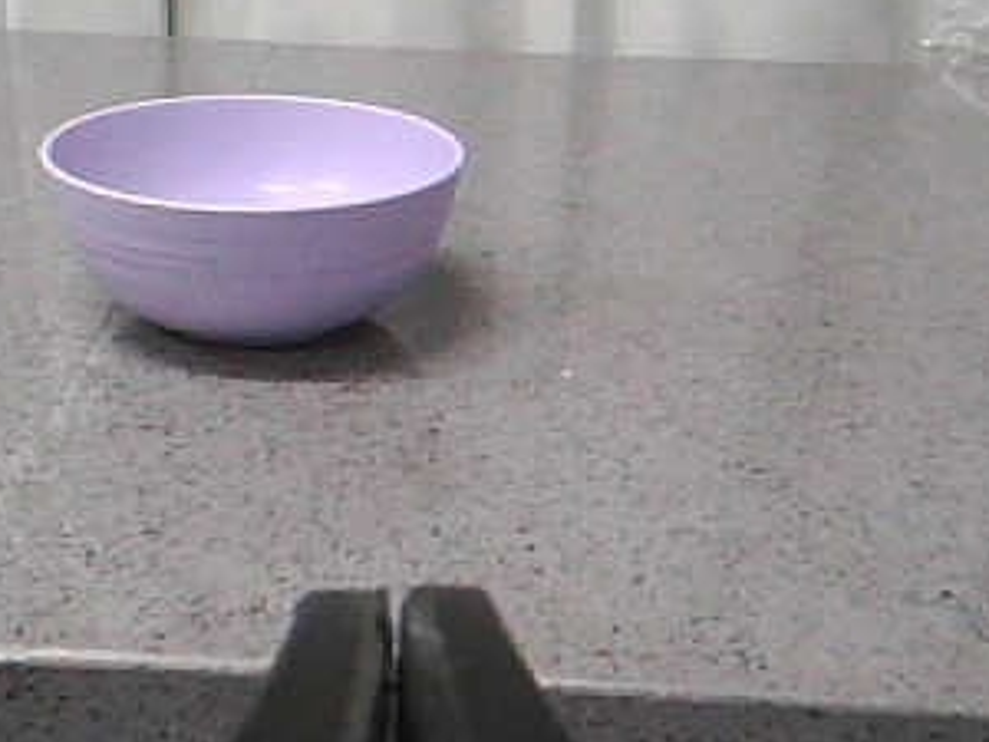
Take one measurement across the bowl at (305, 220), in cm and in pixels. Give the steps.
Real span ≈ 11.3 cm
Endpoints: (64, 220), (443, 220)
Apparent span = 443 − 64 = 379 px
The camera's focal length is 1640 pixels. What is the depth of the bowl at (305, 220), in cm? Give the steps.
Distance = focal length × real span ÷ apparent span = 1640 × 11.3 ÷ 379 = 48.9 cm
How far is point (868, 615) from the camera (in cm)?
37.8
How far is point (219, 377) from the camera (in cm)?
48.9
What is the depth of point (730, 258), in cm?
60.8
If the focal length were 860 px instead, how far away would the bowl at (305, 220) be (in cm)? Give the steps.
Distance = focal length × real span ÷ apparent span = 860 × 11.3 ÷ 379 = 25.6 cm
